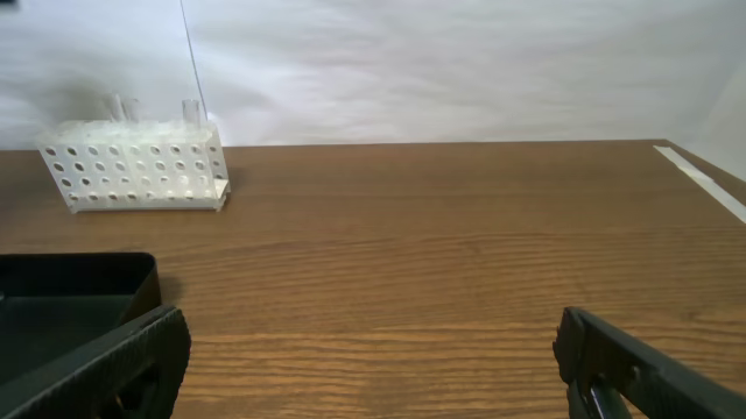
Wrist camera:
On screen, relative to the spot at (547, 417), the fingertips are higher.
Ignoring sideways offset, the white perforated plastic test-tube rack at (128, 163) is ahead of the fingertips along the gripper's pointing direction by 32.5cm.
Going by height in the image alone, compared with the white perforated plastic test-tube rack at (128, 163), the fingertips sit lower.
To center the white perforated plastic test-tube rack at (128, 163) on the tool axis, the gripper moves 28.0cm left and 7.9cm down.
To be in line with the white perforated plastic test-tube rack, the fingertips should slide 28.0cm left.
